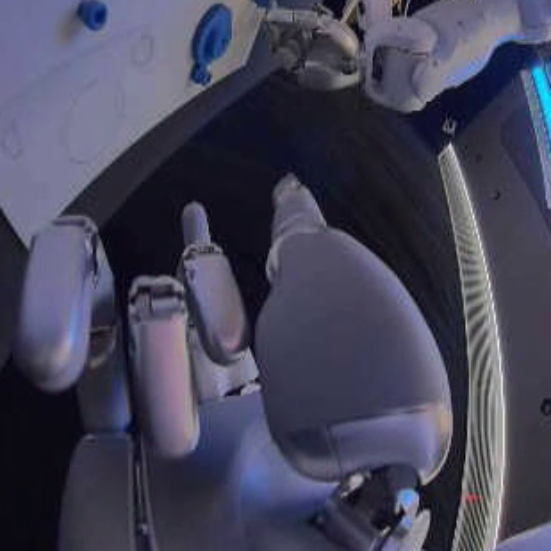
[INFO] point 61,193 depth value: 5.9 in.
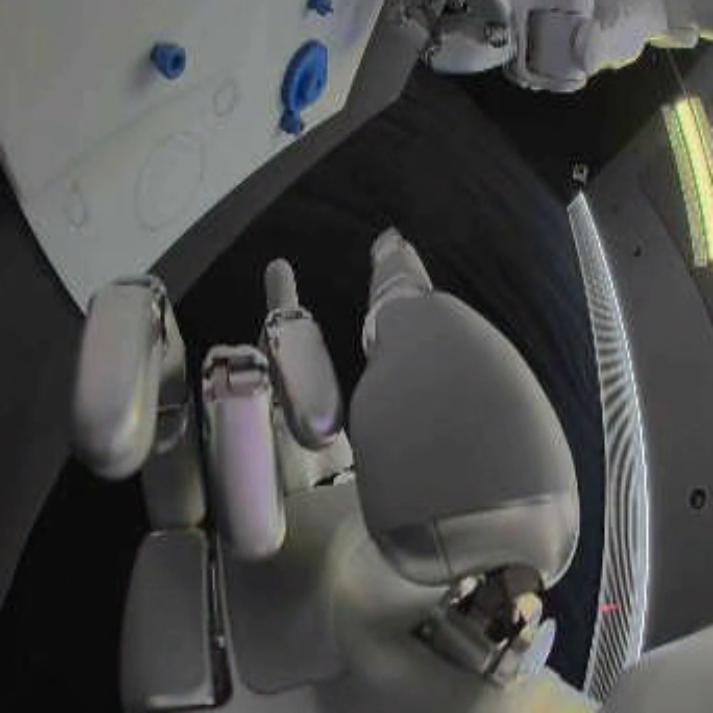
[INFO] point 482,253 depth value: 41.7 in.
